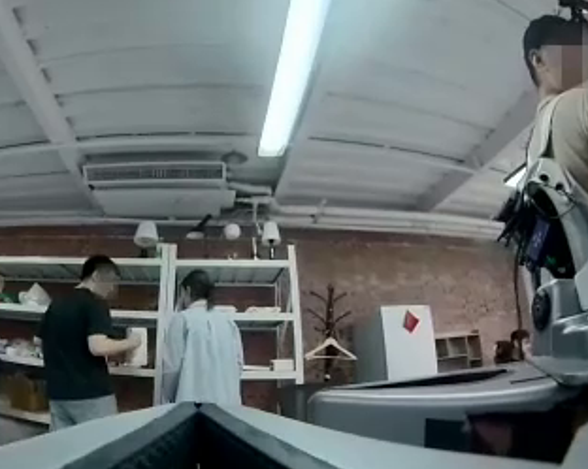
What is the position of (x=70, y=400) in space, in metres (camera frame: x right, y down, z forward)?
(-1.147, 0.909, 1.048)

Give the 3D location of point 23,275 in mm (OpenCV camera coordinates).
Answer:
(-2838, 394, 2105)

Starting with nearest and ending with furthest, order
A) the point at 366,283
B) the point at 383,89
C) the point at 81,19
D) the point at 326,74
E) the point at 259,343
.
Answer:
the point at 81,19, the point at 326,74, the point at 383,89, the point at 259,343, the point at 366,283

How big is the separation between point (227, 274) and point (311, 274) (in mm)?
1070

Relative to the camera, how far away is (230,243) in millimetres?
3144

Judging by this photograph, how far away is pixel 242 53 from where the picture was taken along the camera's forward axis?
72.01 inches

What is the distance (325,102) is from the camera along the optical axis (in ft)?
7.773

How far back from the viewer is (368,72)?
2.152m

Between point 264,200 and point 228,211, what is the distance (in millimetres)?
468

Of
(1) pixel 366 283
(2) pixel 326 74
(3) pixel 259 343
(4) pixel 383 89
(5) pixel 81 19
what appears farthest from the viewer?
(1) pixel 366 283

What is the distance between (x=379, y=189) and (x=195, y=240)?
229.5cm

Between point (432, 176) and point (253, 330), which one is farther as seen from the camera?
point (432, 176)

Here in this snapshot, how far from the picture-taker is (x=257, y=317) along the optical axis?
2.156 meters

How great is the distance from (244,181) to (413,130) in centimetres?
178.9

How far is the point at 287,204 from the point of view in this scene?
3575mm

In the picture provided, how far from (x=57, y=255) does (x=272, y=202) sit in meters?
2.559

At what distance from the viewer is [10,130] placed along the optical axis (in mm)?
1706

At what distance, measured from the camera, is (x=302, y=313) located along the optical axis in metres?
2.997

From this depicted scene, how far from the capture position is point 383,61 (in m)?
2.071

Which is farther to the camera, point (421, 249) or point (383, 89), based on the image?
point (421, 249)

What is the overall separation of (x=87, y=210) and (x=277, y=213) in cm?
229.3

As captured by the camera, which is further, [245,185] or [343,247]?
[343,247]

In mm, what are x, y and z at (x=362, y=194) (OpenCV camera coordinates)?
(859, -490, 3705)
